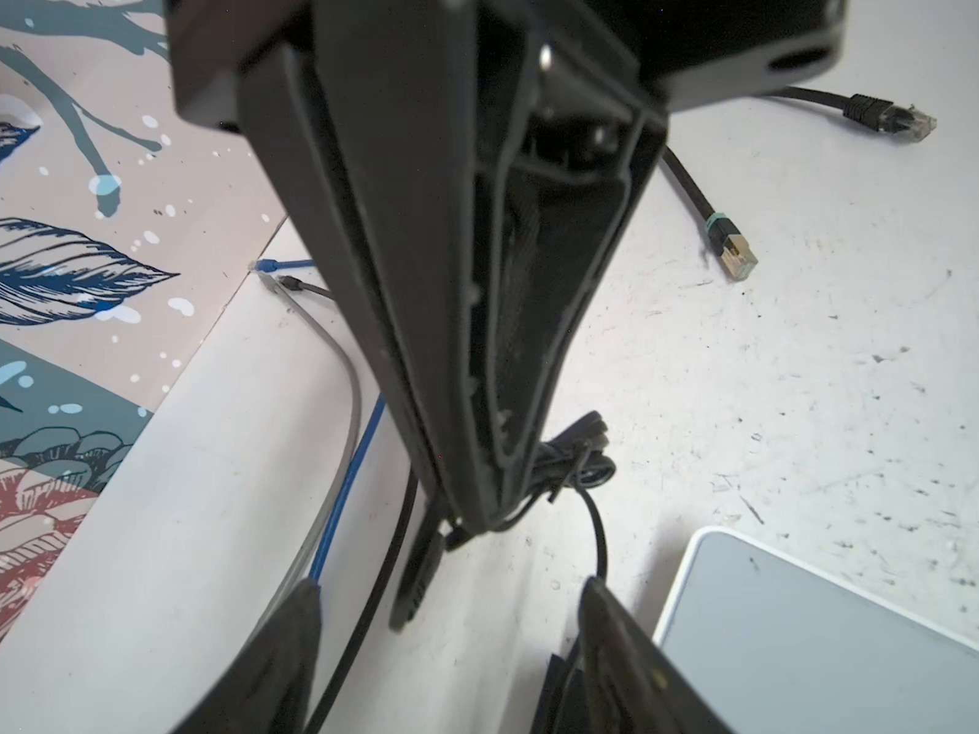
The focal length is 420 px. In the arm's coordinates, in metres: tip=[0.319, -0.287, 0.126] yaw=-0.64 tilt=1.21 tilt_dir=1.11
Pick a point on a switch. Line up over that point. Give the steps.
Switch: pixel (814, 637)
Spot straight below the gripper: (560, 658)
Error right in the image: about 0.085 m
Error up in the image: about -0.002 m
Image right, in the arm's axes = (cos(yaw), sin(yaw)) = (cos(-0.64), sin(-0.64)) = (0.802, -0.597)
Image up, in the arm's axes = (-sin(yaw), cos(yaw)) = (0.597, 0.802)
Move = error right * image right + error up * image up = 0.085 * (0.802, -0.597) + (-0.002) * (0.597, 0.802) = (0.067, -0.052) m
Target = tip + move = (0.319, -0.287) + (0.067, -0.052) = (0.386, -0.339) m
Length of the move = sqrt(0.067^2 + (-0.052)^2) = 0.085 m
Lined up to begin with (within 0.02 m)? 0.085 >= 0.02, so no
